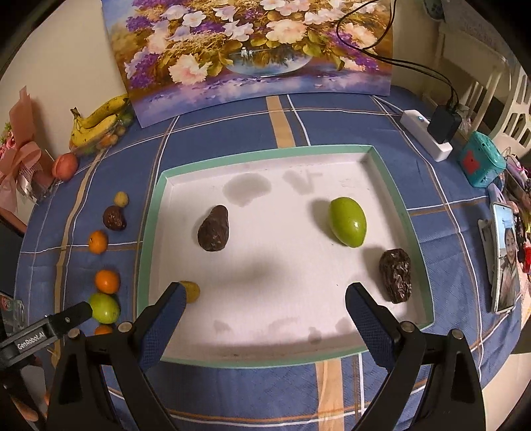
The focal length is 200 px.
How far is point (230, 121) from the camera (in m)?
0.319
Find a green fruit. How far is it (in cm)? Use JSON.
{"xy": [346, 220], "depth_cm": 18.2}
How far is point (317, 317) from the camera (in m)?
0.176
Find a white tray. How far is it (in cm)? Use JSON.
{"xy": [265, 337], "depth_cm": 17.3}
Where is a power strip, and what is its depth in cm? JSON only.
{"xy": [426, 139], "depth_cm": 25.1}
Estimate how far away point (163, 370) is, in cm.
16.1
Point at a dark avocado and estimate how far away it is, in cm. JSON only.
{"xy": [213, 228], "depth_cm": 19.5}
